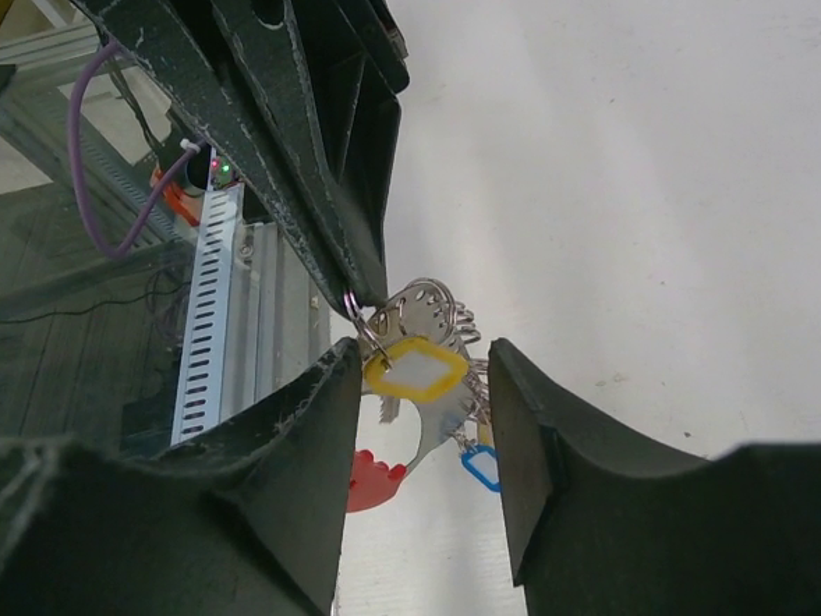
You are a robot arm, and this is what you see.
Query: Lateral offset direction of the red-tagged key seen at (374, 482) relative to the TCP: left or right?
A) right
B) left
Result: B
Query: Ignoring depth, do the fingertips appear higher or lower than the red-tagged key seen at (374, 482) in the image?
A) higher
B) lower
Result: A
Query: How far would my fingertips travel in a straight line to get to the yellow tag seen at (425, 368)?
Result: 2.4 centimetres
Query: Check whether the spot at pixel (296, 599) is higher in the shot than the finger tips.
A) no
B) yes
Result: A
